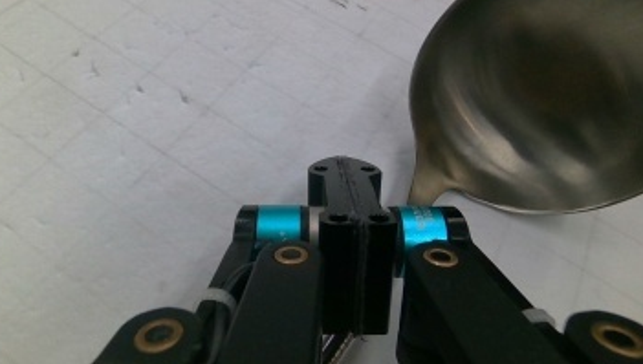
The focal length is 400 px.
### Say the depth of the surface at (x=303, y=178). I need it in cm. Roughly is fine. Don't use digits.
Twelve centimetres.

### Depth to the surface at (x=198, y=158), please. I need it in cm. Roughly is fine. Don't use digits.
Eleven centimetres.

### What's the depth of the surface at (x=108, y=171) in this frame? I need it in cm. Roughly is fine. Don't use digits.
Eleven centimetres.

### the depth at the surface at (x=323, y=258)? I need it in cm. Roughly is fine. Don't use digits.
Seven centimetres.

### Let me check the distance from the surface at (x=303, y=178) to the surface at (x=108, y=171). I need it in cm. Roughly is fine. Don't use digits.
Five centimetres.

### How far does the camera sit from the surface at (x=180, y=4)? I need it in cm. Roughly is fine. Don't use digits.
Fourteen centimetres.

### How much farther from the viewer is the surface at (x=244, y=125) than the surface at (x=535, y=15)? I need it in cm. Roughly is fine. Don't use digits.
Four centimetres.

